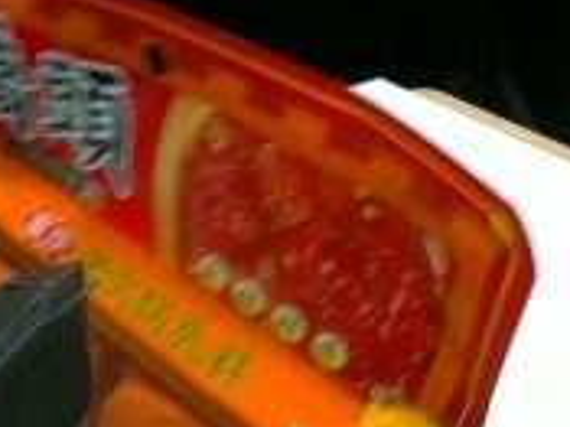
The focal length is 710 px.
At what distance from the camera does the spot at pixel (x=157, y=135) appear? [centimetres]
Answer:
15.4 centimetres
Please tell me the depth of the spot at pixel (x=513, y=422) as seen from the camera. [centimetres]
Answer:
33.3 centimetres
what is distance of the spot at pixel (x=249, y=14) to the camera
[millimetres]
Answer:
1410 millimetres
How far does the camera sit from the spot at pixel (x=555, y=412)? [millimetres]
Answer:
336 millimetres
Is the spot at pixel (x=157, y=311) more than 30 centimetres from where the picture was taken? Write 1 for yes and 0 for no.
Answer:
0
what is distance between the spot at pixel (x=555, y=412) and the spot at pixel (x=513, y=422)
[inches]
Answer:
0.9 inches
